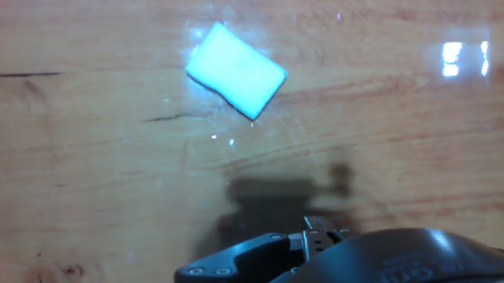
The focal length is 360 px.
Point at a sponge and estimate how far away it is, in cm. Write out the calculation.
Pixel: (226, 66)
Edges: (199, 45), (271, 97)
Size in pixels = √((271 − 199)² + (97 − 45)²) = 89 px
Actual size ≈ 9.5 cm
Distance from the camera = focal length × actual size ÷ size in pixels = 360 × 9.5 ÷ 89 = 38.4 cm
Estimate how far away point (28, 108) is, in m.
0.401
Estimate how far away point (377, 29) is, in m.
0.425
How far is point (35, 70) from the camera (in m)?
0.399
